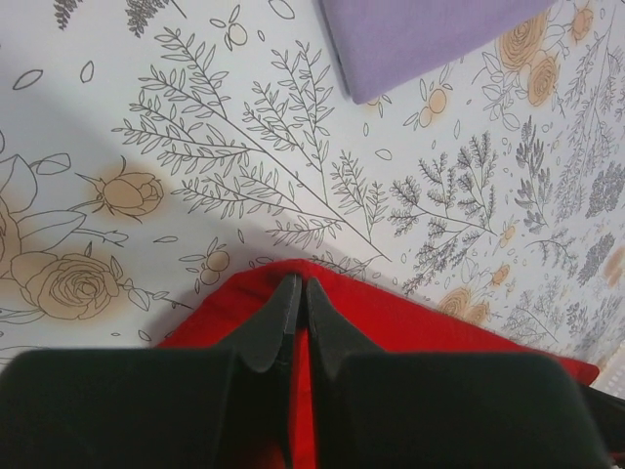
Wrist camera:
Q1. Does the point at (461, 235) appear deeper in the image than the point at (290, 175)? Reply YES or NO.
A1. YES.

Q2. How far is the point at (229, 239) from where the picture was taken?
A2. 15.9 cm.

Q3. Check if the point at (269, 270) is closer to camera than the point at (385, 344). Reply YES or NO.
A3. YES.

